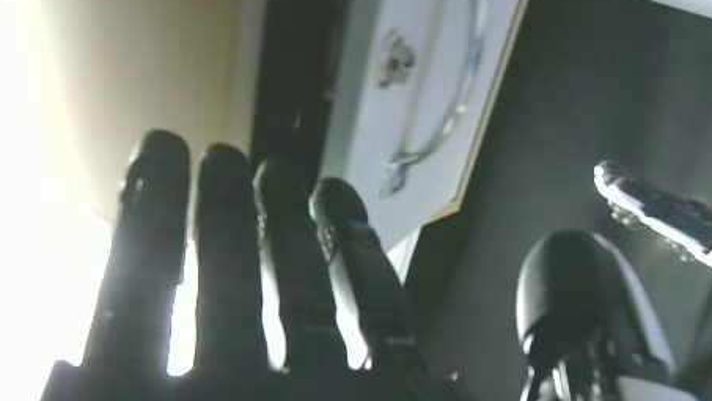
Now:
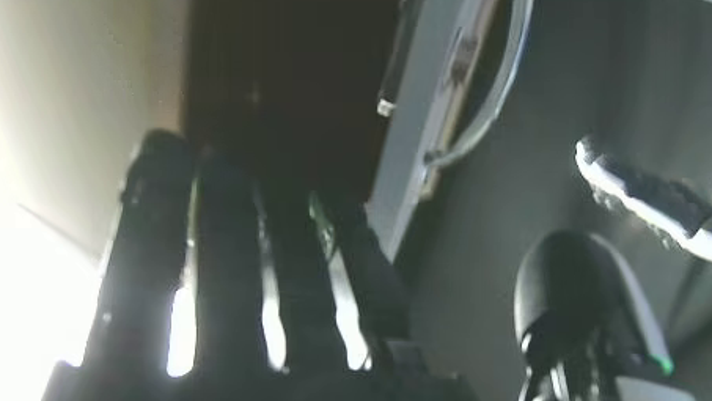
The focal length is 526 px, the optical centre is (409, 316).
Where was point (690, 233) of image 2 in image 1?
[707, 249]
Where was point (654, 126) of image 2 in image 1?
[673, 148]
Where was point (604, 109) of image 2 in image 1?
[624, 132]
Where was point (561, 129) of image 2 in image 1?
[583, 152]
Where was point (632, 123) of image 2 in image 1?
[652, 145]
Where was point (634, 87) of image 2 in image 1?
[653, 111]
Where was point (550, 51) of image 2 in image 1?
[571, 78]
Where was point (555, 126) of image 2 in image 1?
[576, 149]
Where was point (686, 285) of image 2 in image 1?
[710, 303]
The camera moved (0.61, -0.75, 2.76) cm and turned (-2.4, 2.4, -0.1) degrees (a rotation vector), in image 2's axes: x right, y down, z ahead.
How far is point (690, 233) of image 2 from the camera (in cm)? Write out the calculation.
Match in image 1: (707, 249)
Lens distortion: small
Corrected for the turn = (707, 249) rotated by (2.4, -2.4, 0.1) degrees = (680, 229)
Shift in x = 680 − 690 = -10 px
Pixels from centre = 680 − 409 = 271 px
Depth = (focal length × move right − pixels from centre × move ahead) ÷ shift = (526 × 0.61 − 271 × 2.76) ÷ (-10) = (320.86 − 747.96) ÷ (-10) = -427.1 ÷ (-10) = 42.7 cm
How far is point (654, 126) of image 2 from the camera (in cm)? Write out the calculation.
Match in image 1: (673, 148)
Lens distortion: small
Corrected for the turn = (673, 148) rotated by (2.4, -2.4, 0.1) degrees = (650, 127)
Shift in x = 650 − 654 = -4 px, too small to triangulate
Depth ≈ 83.0 cm
